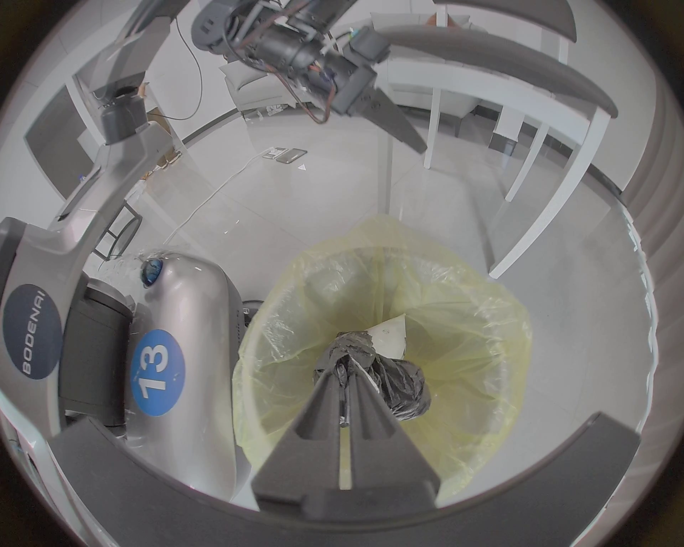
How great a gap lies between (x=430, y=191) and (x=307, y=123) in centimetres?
116.0

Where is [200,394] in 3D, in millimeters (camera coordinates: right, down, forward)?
(-138, 117, 132)

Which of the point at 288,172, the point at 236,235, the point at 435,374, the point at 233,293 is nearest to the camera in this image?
the point at 435,374

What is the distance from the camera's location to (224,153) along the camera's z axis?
1.122 meters

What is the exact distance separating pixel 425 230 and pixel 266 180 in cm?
71.6

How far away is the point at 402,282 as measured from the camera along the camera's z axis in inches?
7.28

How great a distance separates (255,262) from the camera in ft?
1.702

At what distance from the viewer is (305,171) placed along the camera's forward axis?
73.6 cm

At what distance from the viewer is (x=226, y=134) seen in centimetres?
148.7

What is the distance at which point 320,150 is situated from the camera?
2.718 ft

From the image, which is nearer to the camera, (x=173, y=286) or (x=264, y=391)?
(x=264, y=391)

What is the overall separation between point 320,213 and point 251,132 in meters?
1.463

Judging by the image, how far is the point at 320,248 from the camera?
0.608 feet

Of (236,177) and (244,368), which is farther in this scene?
(236,177)

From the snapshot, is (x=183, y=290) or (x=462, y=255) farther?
(x=462, y=255)

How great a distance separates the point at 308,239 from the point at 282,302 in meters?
0.392

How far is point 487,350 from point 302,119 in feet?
5.781

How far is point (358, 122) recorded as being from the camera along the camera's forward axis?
99.7 cm

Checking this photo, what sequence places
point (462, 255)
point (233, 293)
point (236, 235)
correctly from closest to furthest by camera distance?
point (233, 293)
point (462, 255)
point (236, 235)

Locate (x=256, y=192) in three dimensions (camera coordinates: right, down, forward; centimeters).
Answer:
(-37.2, -35.4, 71.9)

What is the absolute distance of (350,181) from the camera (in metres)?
0.647

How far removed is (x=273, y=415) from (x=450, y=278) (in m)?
0.191

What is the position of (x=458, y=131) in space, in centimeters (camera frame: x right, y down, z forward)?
(64.4, -78.7, 75.4)
